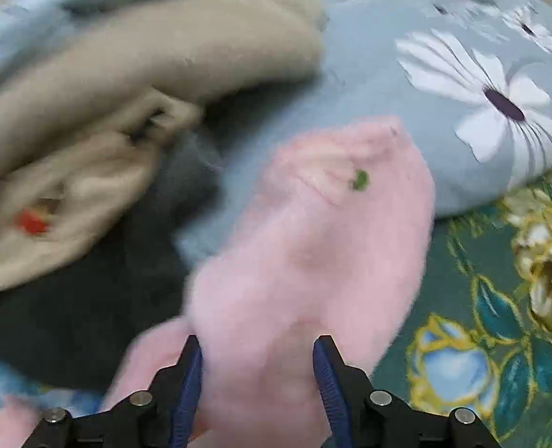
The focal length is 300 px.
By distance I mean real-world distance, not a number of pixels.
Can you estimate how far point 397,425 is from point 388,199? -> 10 cm
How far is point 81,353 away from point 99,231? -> 8 cm
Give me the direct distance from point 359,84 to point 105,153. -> 20 cm
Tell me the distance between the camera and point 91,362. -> 14 cm
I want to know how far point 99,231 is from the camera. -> 13 cm
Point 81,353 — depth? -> 13 cm
